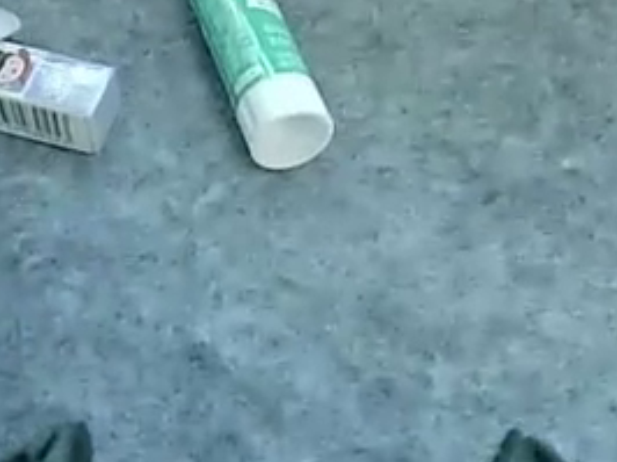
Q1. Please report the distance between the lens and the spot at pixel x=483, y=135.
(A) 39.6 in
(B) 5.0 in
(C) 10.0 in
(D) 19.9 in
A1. C

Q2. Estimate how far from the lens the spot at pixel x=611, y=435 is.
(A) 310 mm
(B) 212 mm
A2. B

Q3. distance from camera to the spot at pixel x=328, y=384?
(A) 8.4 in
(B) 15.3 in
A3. A

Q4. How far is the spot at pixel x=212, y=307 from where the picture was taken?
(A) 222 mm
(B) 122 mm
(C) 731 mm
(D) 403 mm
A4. A

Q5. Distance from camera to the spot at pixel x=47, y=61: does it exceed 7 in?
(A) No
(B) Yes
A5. B

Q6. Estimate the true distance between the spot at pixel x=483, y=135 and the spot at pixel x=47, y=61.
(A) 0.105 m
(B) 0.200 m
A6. A

